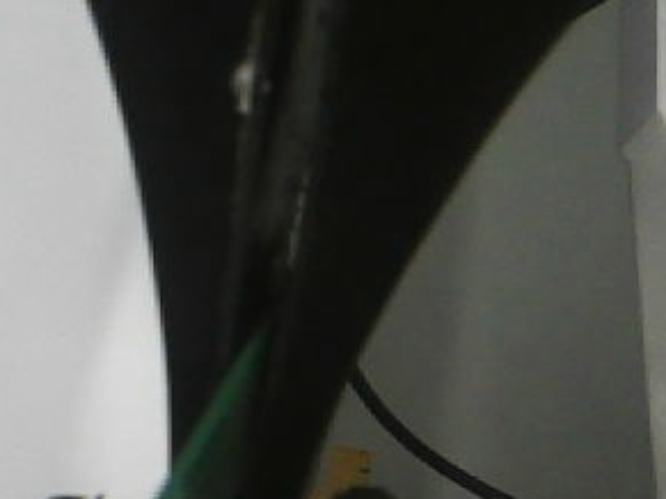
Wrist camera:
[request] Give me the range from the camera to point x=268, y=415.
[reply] 4.7 in.
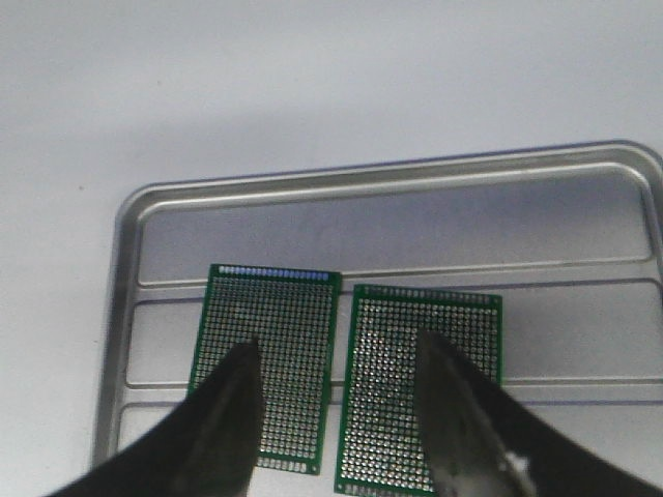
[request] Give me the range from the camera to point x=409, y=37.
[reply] 10.1 in.
